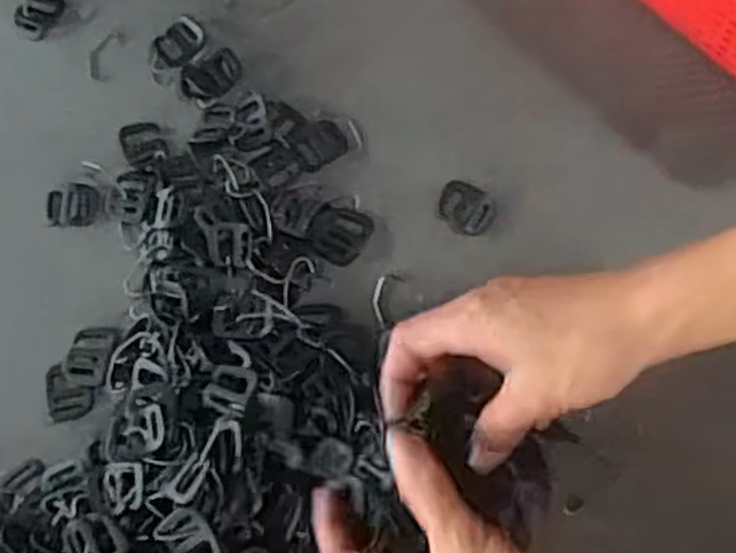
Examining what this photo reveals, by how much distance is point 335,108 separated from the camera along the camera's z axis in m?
0.526

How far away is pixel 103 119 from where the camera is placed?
1.740 feet

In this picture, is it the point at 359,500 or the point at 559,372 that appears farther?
the point at 359,500

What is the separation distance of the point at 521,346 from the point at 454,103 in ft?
0.705

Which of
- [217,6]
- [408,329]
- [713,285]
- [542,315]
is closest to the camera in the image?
[713,285]

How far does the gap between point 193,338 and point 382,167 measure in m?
0.148

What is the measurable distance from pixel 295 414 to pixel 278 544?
0.063 metres

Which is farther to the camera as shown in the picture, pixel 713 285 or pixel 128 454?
pixel 128 454

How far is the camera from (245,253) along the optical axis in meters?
0.485

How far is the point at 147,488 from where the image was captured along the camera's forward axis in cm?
43.4

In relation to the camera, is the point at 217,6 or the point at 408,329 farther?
the point at 217,6

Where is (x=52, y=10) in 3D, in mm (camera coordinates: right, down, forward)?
(-200, -169, 551)

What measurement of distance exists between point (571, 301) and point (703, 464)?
156 mm

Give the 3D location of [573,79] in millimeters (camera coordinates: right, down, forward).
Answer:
(125, -119, 528)

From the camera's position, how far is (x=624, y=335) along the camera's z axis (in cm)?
34.1

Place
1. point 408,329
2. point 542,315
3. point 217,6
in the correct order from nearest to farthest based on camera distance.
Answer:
point 542,315, point 408,329, point 217,6

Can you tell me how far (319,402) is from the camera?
0.444 m

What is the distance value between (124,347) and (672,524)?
29.9 cm

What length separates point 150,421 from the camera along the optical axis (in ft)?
1.442

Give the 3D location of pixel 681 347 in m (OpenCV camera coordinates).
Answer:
(0.122, 0.028, 0.339)

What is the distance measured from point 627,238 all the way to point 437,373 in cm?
16.0

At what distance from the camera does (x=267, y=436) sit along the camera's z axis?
0.435m

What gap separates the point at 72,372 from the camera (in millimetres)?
471
